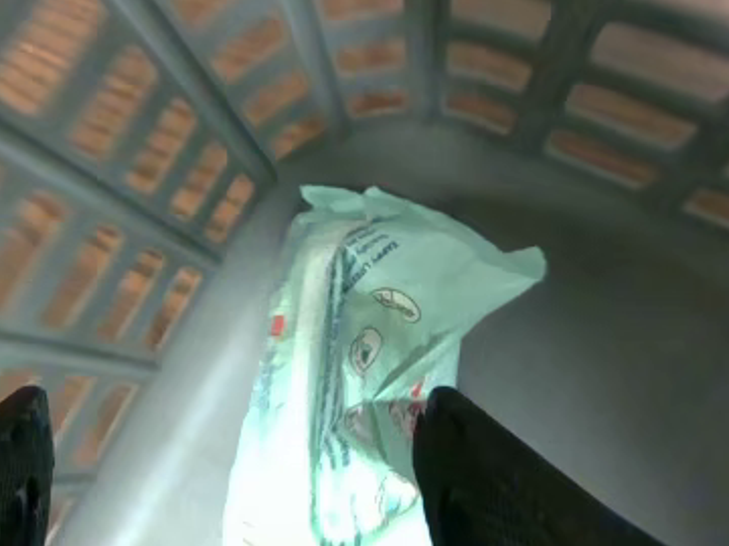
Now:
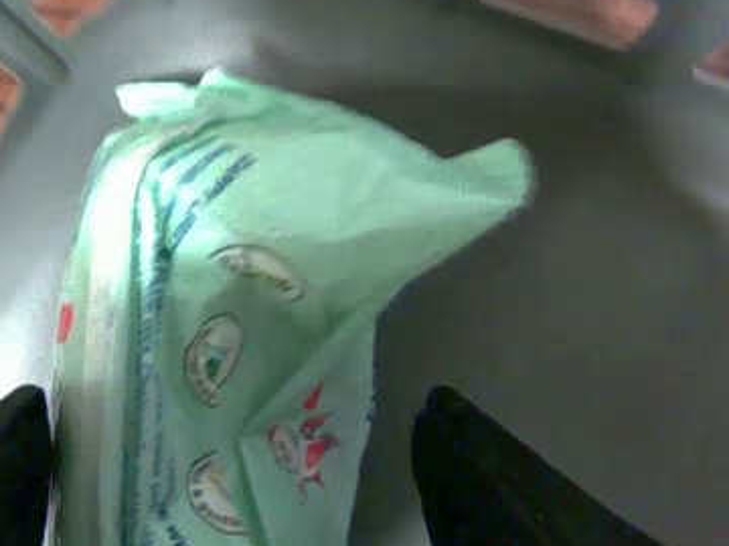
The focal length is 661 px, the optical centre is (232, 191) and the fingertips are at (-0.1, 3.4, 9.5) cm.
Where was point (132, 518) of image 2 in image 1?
[319, 434]
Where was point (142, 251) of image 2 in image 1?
[335, 287]
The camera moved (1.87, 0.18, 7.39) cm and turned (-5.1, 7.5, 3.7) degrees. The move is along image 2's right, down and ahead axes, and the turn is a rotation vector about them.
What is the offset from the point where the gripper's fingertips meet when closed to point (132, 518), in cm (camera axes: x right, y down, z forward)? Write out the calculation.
Match in image 1: (319, 434)
Lens distortion: small
Corrected for the turn = (319, 434) rotated by (5.1, -7.5, -3.7) degrees = (244, 364)
Parallax in y = 364 - 518 = -154 px
Pixels from centre = 364 - 191 = 173 px
Depth = (focal length × move down - pixels from centre × move ahead) / parallax = (661 × 0.18 - 173 × 7.39) / (-154) = (118.98 - 1278.47) / (-154) = -1159.49 / (-154) = 7.5 cm
Right of the camera = (x - centre x) × depth / focal length = (132 - 232) × 7.5 / 661 = -1.1 cm
Down from the camera = (y - centre y) × depth / focal length = (518 - 191) × 7.5 / 661 = 3.7 cm
Offset = (right, down, depth) - fingertips = (-1.1, 3.7, 7.5) - (-0.1, 3.4, 9.5) = (-1.0, 0.3, -2.0) cm
Would the fingertips close on that exact spot? yes
